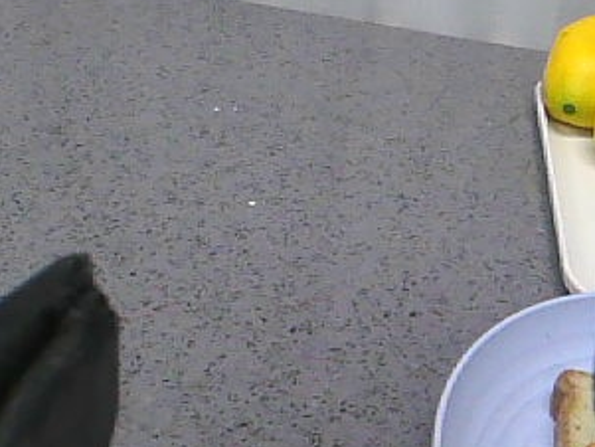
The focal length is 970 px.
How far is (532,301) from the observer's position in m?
0.467

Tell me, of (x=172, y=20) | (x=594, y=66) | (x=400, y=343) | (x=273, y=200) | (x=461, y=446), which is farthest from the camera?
(x=172, y=20)

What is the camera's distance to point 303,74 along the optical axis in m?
0.651

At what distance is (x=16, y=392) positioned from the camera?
89 mm

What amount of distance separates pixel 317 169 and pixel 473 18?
0.851 feet

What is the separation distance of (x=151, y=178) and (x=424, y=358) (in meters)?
0.184

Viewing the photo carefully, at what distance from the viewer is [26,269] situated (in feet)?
1.476

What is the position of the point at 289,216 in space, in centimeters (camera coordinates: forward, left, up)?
(50.7, 0.4, 0.4)

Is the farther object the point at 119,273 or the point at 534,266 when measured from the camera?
the point at 534,266

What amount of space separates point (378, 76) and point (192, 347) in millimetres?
305

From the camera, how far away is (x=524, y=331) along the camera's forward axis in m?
0.402

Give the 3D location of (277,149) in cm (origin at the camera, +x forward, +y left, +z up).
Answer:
(56.4, 1.2, 4.3)

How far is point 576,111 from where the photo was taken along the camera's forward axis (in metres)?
0.598

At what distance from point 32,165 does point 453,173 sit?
0.232 m

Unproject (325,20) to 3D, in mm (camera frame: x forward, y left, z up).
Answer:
(735, -21, 155)

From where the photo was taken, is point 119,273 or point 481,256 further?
point 481,256

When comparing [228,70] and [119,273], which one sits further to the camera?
[228,70]

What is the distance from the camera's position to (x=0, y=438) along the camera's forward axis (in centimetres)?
8.6

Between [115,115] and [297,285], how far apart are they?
18.3 centimetres

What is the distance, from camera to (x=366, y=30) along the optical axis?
73.0 centimetres

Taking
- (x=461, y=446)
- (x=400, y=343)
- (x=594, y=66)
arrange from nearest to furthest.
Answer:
1. (x=461, y=446)
2. (x=400, y=343)
3. (x=594, y=66)

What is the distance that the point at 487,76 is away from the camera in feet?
2.247

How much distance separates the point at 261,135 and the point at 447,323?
0.184 m
